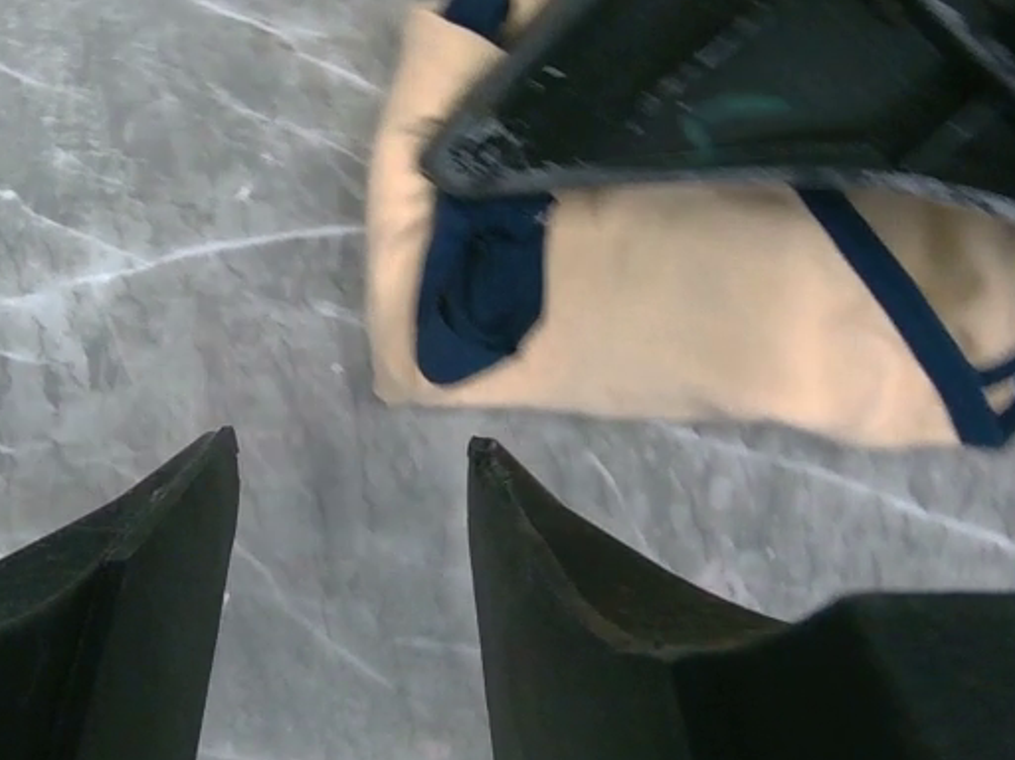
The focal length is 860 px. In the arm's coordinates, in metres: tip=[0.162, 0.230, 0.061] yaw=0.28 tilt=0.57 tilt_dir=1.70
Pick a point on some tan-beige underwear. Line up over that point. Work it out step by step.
Tan-beige underwear: at (713, 299)
Spot straight below the gripper: (334, 357)
Gap right in the picture ≈ 0.082 m
Gap up in the picture ≈ 0.015 m
Picture right, in the arm's axes = (cos(yaw), sin(yaw)) = (cos(0.28), sin(0.28)) = (0.961, 0.276)
Picture up, in the arm's axes = (-sin(yaw), cos(yaw)) = (-0.276, 0.961)
Move = gap right × picture right + gap up × picture up = 0.082 × (0.961, 0.276) + 0.015 × (-0.276, 0.961) = (0.075, 0.037) m
New position = tip + move = (0.162, 0.230) + (0.075, 0.037) = (0.237, 0.267) m
Distance to move = √(0.075² + 0.037²) = 0.084 m
Lined up before moving (within 0.02 m)? 0.084 ≥ 0.02, so no
